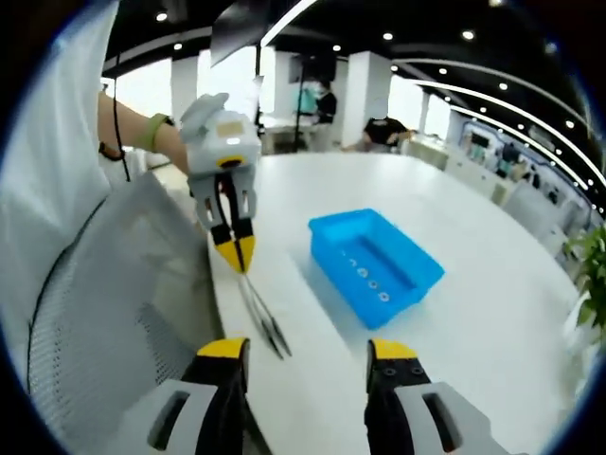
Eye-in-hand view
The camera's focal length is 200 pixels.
Question: camera to the tweezers at [266, 326] distance pls
[metres] Digits only.
Answer: 0.208

Question: Find the distance between the spot at pixel [268, 282] and the camera. [metres] Digits only.
Answer: 0.260

Question: how much behind the spot at pixel [436, 263] is the spot at pixel [337, 144]
[metres] Digits only.
Answer: 3.732

Question: Figure out whether the spot at pixel [147, 156] or the container at [397, 249] is nearer the camera.
Answer: container at [397, 249]

Question: How far does the spot at pixel [277, 142] lie from the point of view of this shot? [metres] Digits only.
Answer: 2.569

Question: What's the z-distance of the spot at pixel [304, 190] from the camera? [metres] Digits only.
Answer: 0.497

Question: In this picture, how far from the camera is the spot at pixel [399, 232]? [metres] Digits only.
Answer: 0.277

